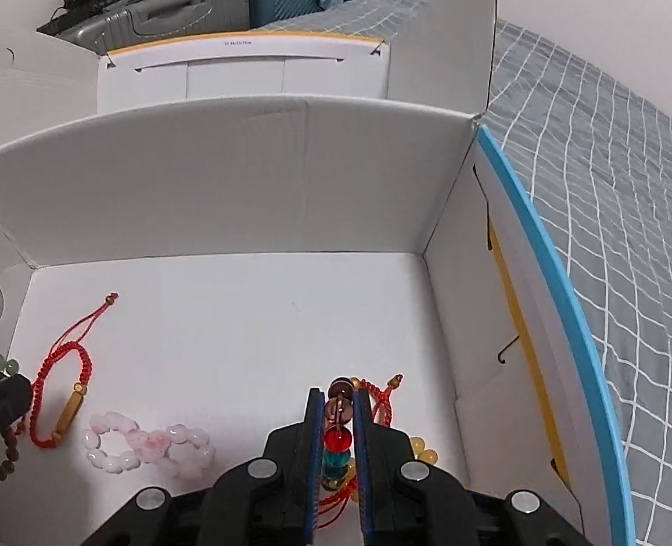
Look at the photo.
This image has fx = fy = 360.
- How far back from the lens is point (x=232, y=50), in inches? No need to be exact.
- 13 inches.
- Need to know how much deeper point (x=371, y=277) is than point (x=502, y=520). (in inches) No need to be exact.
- 7 inches.
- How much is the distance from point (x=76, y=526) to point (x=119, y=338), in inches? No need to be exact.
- 5 inches.
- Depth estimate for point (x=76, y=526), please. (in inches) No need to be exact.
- 5 inches.
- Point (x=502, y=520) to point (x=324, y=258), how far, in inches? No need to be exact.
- 8 inches.
